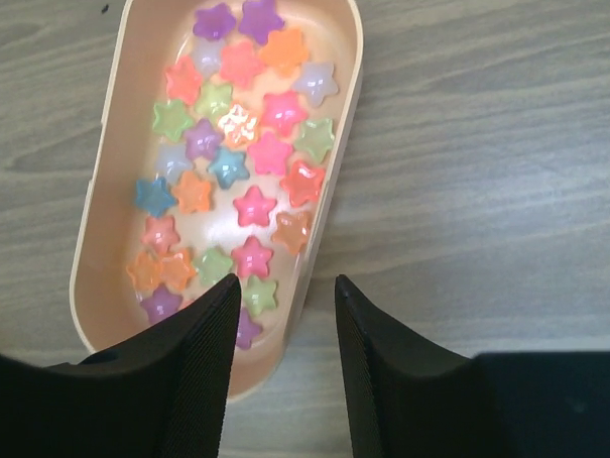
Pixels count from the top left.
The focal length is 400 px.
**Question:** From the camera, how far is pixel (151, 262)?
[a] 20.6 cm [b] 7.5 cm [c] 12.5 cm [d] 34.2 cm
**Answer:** a

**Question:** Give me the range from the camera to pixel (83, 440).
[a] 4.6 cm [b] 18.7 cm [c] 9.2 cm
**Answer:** a

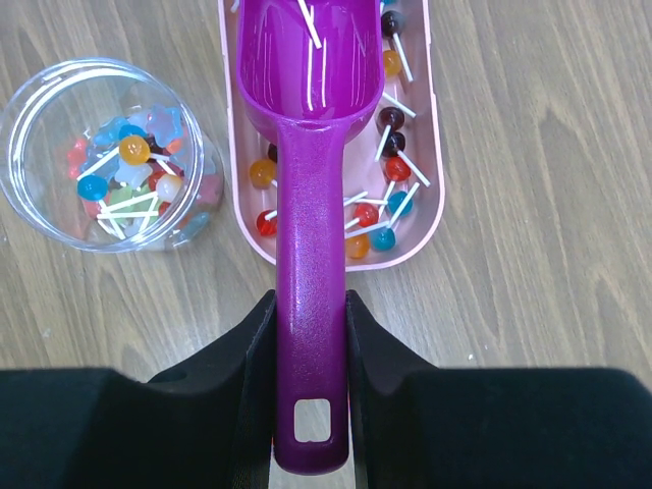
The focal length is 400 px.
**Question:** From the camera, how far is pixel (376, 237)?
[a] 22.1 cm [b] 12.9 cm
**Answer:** a

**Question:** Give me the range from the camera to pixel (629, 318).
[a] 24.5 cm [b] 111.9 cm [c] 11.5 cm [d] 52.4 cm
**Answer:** a

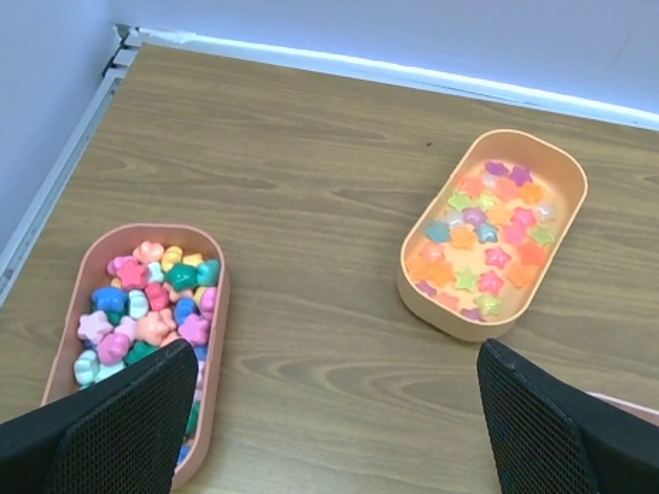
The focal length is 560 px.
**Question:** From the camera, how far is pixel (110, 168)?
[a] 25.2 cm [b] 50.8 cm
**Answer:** b

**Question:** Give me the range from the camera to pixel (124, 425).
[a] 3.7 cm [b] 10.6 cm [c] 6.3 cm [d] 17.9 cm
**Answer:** b

